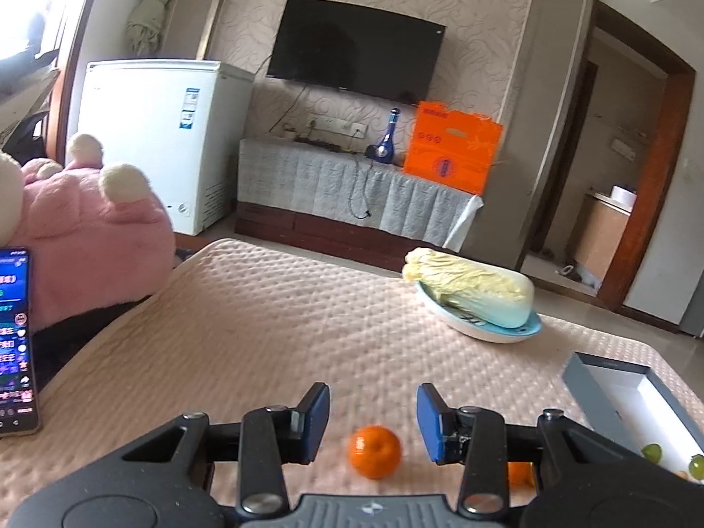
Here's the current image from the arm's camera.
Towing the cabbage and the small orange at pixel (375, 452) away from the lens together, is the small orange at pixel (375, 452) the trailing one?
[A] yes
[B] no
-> A
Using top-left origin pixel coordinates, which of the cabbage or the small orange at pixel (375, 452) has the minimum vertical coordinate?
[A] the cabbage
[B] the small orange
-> A
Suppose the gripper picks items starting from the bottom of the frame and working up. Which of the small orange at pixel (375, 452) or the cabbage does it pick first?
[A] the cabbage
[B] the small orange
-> B
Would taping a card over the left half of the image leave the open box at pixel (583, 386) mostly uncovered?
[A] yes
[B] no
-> A
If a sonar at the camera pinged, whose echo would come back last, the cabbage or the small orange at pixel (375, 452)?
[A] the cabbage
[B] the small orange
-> A
